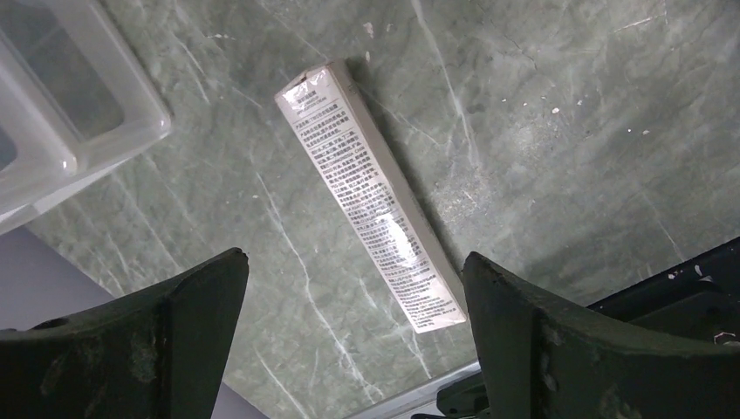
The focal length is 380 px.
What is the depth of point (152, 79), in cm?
22.5
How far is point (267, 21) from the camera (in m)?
0.196
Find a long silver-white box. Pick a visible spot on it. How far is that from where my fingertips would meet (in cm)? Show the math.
Where the fingertips would meet: pixel (353, 256), depth ≈ 14.9 cm
Long silver-white box: pixel (371, 192), depth ≈ 19.4 cm
Forward = object depth − fingertip depth = 19.4 − 14.9 = 4.5 cm
Right of the fingertips ≈ 0.7 cm
Down from the fingertips ≈ -2.7 cm
Straight-line distance = √(forward² + right² + down²) = √(4.5² + 0.7² + (-2.7)²) = 5.3 cm
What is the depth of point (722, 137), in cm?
17.9
